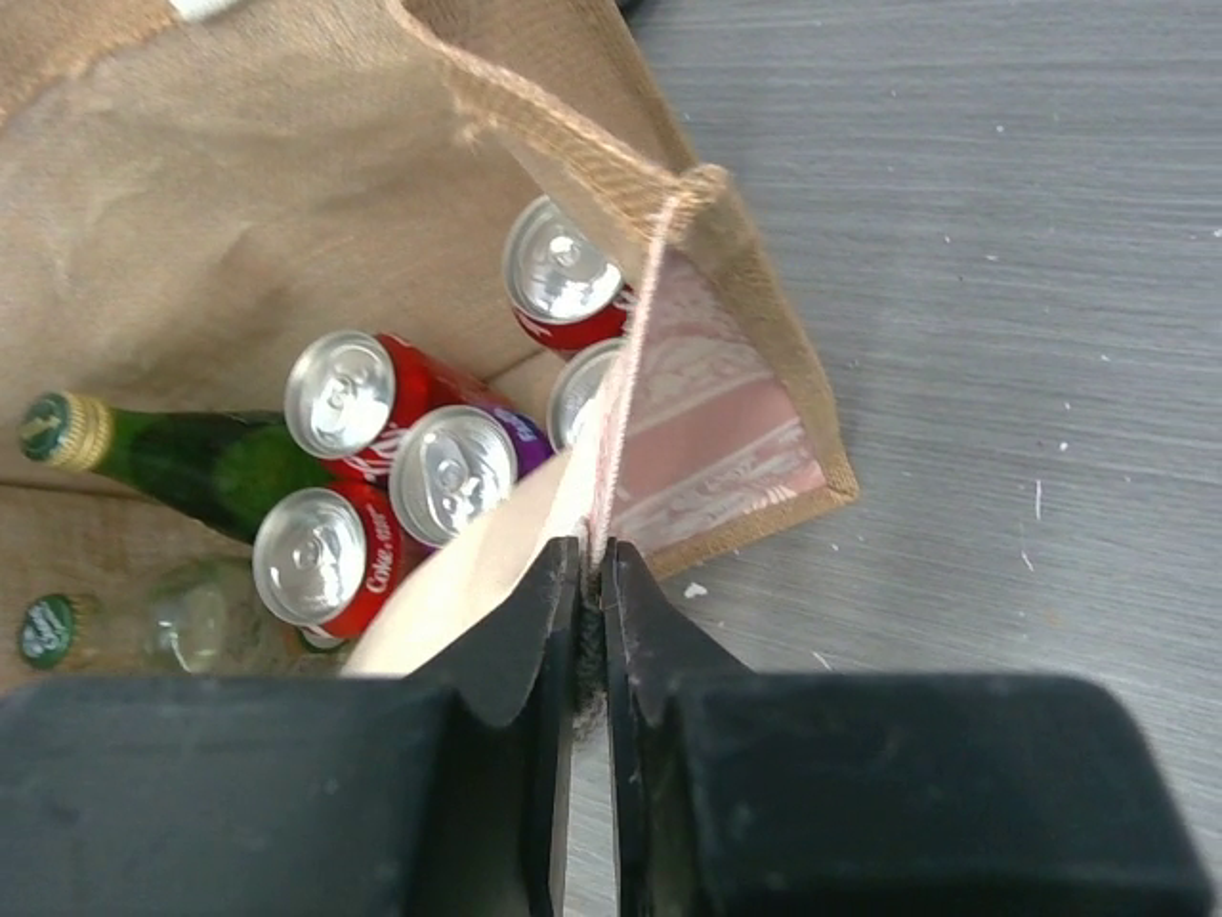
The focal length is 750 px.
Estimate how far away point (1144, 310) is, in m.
0.31
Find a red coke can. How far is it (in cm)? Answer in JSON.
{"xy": [333, 553], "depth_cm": 28.9}
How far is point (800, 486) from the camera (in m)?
0.33
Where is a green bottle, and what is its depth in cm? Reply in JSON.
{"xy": [218, 469], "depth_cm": 30.7}
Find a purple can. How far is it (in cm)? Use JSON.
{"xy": [461, 463], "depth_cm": 27.7}
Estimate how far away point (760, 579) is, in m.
0.34
